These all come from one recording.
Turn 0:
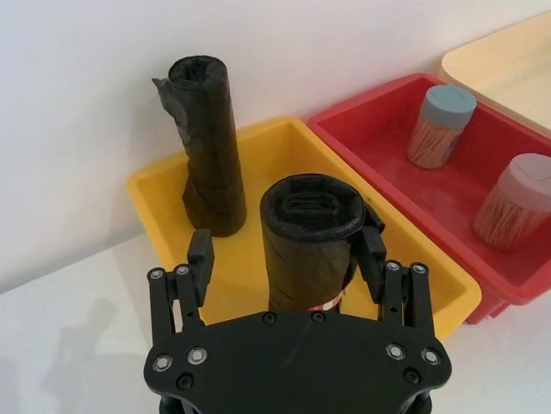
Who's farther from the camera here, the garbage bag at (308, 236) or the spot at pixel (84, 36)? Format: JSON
{"estimate": "spot at pixel (84, 36)"}
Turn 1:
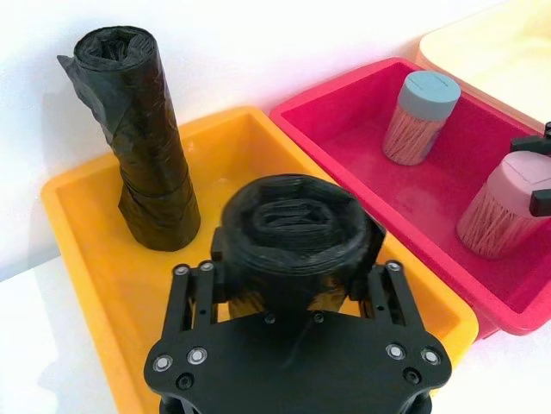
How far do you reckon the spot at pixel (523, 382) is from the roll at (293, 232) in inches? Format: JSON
{"estimate_in": 9.4}
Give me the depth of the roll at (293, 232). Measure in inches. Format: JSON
{"estimate_in": 4.7}
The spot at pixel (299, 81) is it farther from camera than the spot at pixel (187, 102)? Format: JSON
{"estimate": true}
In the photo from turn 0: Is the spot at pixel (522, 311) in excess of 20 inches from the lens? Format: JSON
{"estimate": false}
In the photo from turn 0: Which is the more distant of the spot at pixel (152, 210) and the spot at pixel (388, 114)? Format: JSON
{"estimate": "spot at pixel (388, 114)"}
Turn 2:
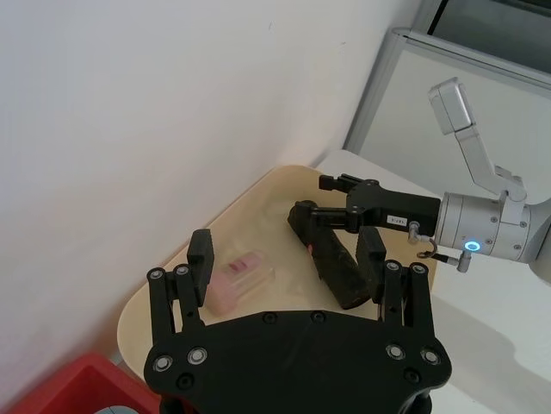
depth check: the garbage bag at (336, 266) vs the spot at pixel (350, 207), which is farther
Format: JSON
{"estimate": "garbage bag at (336, 266)"}
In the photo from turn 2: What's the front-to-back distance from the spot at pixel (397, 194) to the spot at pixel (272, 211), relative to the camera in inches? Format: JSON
{"estimate_in": 6.7}
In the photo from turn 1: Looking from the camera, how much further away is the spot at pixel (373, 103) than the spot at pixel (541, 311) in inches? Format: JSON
{"estimate_in": 7.6}
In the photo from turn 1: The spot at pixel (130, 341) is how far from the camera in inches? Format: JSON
{"estimate_in": 9.2}
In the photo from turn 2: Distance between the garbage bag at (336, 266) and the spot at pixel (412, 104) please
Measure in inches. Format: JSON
{"estimate_in": 17.3}
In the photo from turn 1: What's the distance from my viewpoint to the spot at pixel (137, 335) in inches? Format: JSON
{"estimate_in": 9.3}
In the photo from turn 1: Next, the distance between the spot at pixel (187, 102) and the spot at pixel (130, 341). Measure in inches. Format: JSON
{"estimate_in": 7.0}
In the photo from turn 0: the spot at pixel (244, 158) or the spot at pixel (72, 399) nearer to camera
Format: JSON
{"estimate": "spot at pixel (72, 399)"}
